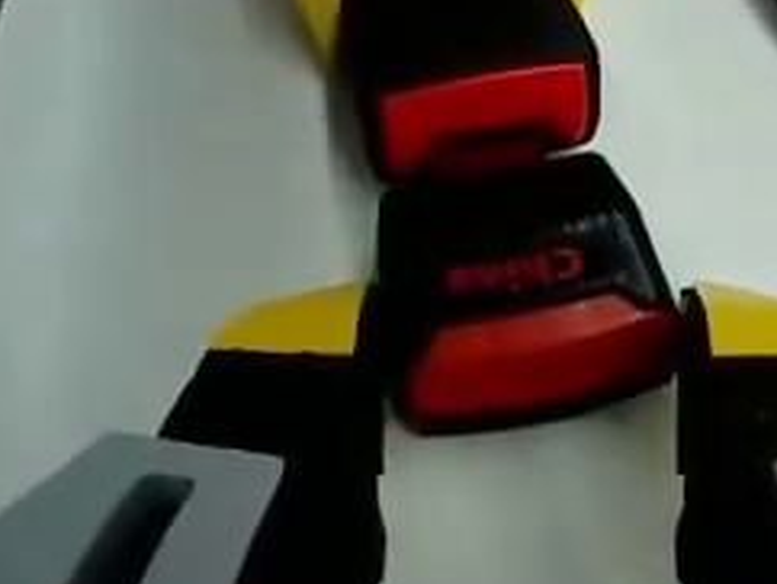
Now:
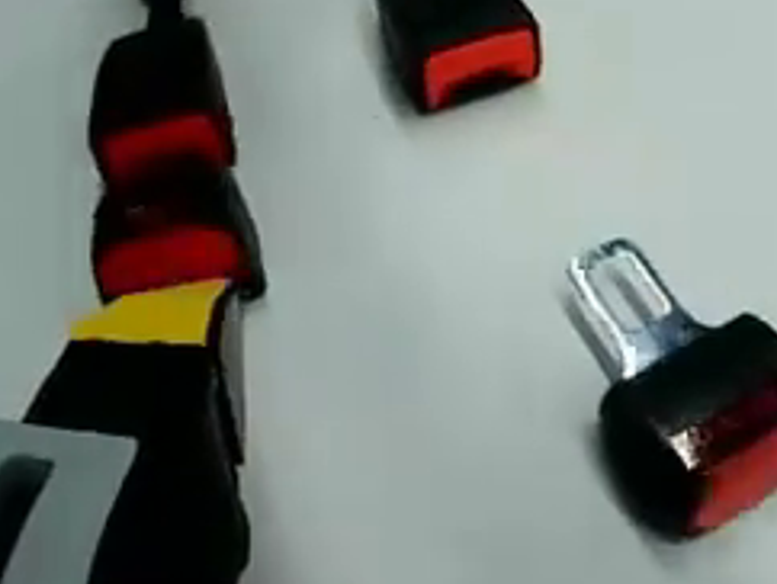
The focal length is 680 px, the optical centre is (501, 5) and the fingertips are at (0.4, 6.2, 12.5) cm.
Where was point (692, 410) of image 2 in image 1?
out of view
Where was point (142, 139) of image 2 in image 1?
[454, 99]
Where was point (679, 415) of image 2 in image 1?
out of view
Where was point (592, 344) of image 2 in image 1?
out of view
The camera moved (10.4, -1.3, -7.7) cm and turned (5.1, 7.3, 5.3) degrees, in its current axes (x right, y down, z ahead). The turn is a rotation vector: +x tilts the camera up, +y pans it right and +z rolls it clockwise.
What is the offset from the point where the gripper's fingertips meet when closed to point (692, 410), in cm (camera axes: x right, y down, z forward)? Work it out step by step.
Same point in image 1: out of view, so can't triangulate
Estimated depth ≈ 13.6 cm
Right of the camera ≈ 4.5 cm
Down from the camera ≈ 9.7 cm
From the fingertips = (right, down, depth) - fingertips = (4.5, 9.7, 13.6) - (0.4, 6.2, 12.5) = (4.1, 3.5, 1.1) cm
Between the fingers? no
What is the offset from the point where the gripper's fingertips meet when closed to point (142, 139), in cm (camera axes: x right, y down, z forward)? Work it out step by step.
Same point in image 1: (454, 99)
Lens distortion: too large to triangulate
Estimated depth ≈ 20.5 cm
Right of the camera ≈ -12.2 cm
Down from the camera ≈ 4.6 cm
From the fingertips = (right, down, depth) - fingertips = (-12.2, 4.6, 20.5) - (0.4, 6.2, 12.5) = (-12.6, -1.6, 8.0) cm
Between the fingers? no
